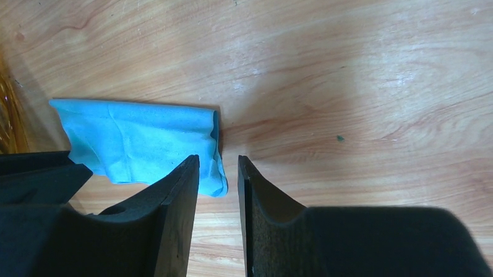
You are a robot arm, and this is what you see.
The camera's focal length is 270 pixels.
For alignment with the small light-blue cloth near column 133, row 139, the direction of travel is left.
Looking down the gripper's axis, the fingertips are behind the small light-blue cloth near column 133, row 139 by 28 mm.
